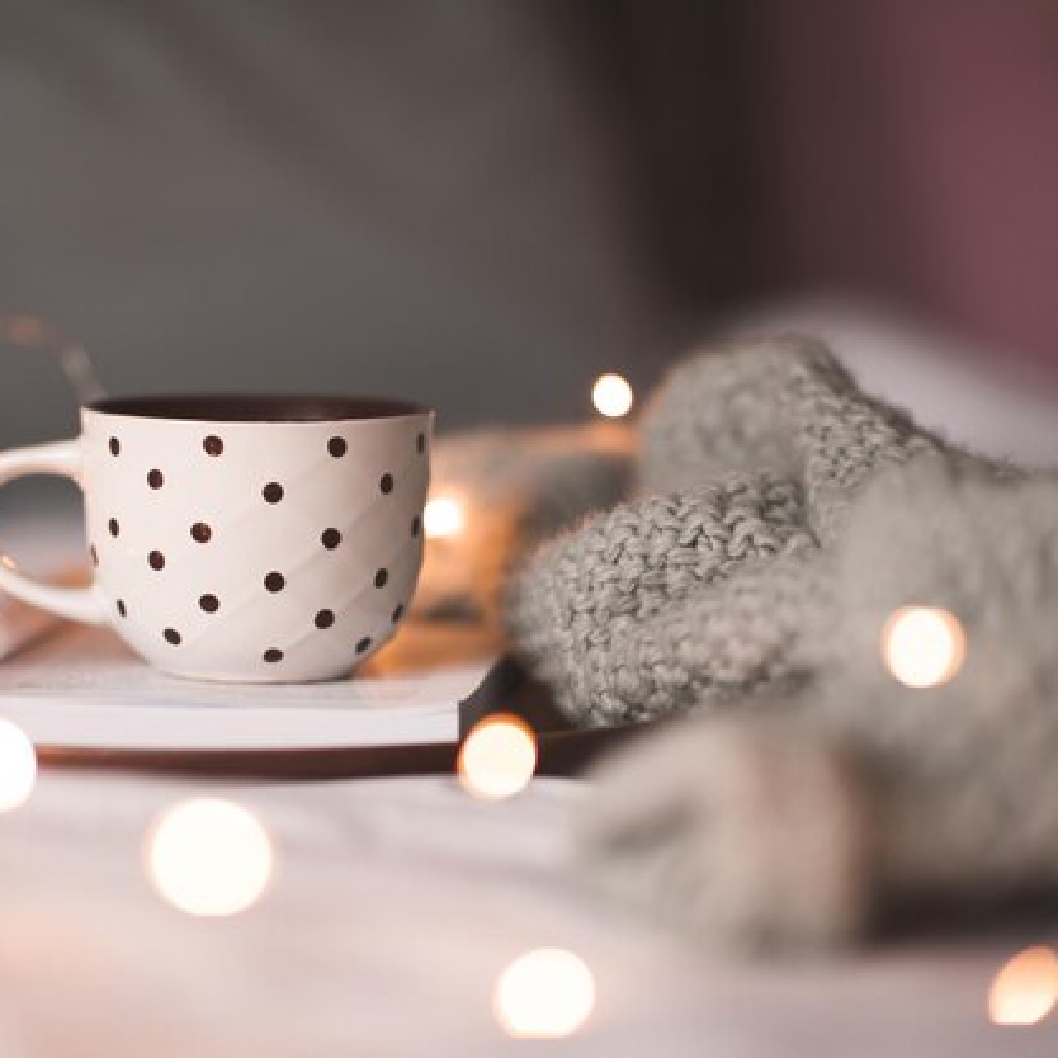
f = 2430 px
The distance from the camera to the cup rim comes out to 737 mm.
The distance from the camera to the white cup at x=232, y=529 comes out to 657 mm.
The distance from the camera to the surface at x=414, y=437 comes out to 681 mm.
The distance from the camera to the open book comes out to 643 mm.
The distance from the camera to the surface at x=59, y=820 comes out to 589 mm.
